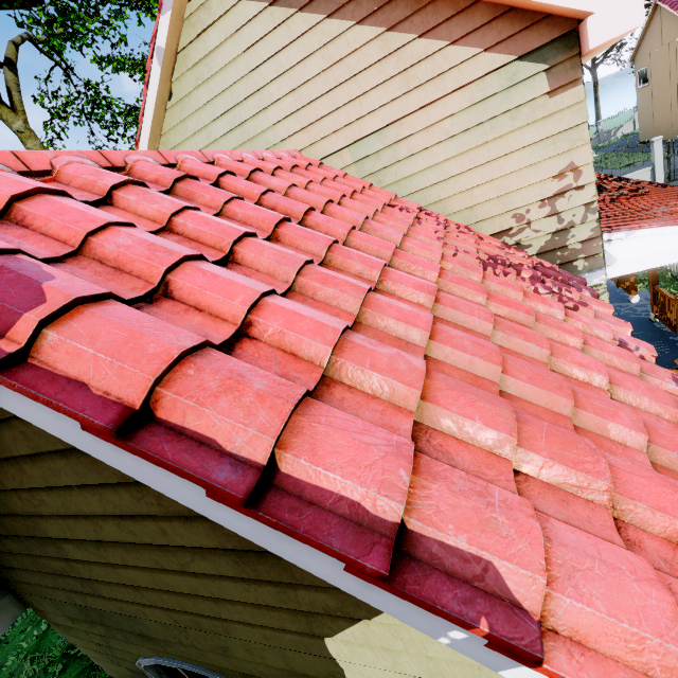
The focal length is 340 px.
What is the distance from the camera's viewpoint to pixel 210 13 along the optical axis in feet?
16.1

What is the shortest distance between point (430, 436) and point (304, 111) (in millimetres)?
5469

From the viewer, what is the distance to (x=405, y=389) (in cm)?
144

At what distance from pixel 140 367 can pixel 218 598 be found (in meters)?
1.88

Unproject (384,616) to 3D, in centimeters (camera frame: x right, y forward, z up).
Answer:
(21, 160, -131)

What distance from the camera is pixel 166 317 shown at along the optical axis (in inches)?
55.2

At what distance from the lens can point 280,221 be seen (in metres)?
2.51

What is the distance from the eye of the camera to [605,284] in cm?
508

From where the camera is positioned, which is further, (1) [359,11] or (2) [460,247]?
(1) [359,11]

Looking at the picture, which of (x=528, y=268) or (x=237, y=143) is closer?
(x=528, y=268)

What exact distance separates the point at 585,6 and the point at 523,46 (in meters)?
0.62

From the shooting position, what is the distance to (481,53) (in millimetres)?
4277

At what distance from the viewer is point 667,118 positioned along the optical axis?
27688 millimetres

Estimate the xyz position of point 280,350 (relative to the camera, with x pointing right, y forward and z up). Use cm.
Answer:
(-25, 146, -5)

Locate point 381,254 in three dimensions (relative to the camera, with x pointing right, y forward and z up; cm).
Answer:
(36, 284, 71)

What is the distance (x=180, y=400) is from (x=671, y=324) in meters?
10.1

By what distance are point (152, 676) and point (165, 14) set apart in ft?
27.2

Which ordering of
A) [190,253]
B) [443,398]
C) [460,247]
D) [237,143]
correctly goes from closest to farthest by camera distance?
[443,398], [190,253], [460,247], [237,143]

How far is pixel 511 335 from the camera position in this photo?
2336mm

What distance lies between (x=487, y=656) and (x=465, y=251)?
351 cm

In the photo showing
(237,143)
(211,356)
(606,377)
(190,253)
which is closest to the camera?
(211,356)

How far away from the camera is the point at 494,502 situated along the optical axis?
1.09 meters
